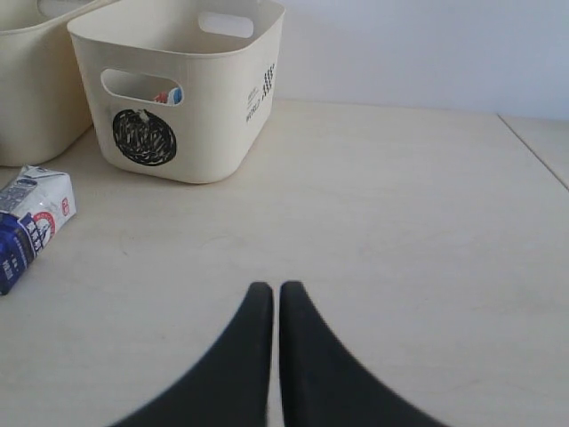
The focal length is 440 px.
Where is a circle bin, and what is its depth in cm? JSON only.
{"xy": [218, 40], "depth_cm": 59.9}
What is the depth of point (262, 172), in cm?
49.4
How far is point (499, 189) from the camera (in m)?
0.503
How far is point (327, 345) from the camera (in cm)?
8.4
